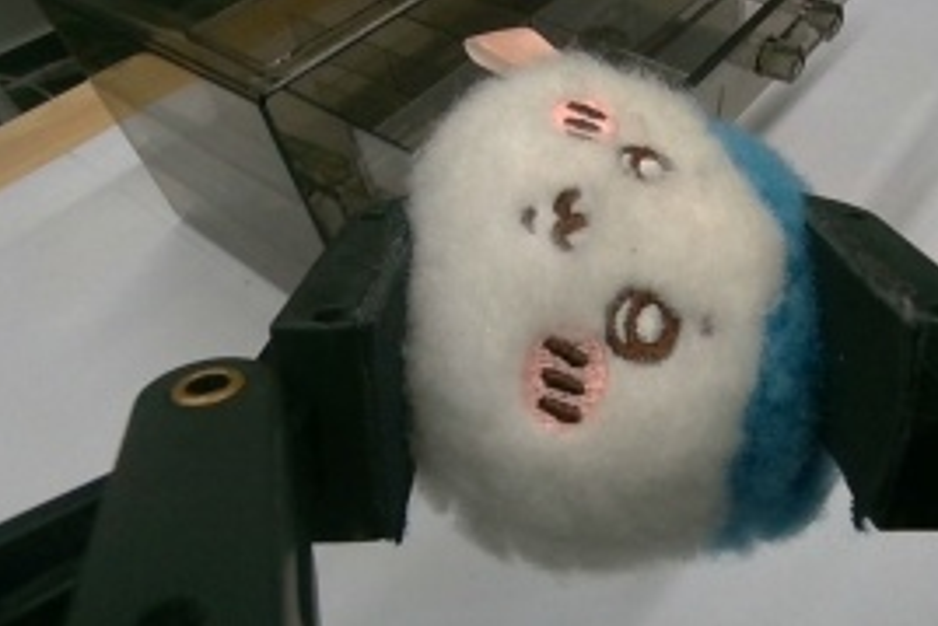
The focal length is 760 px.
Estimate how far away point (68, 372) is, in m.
0.27
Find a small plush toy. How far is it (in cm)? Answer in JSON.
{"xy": [614, 323], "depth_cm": 9.1}
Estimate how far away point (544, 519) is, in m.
0.09
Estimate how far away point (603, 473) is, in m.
0.09
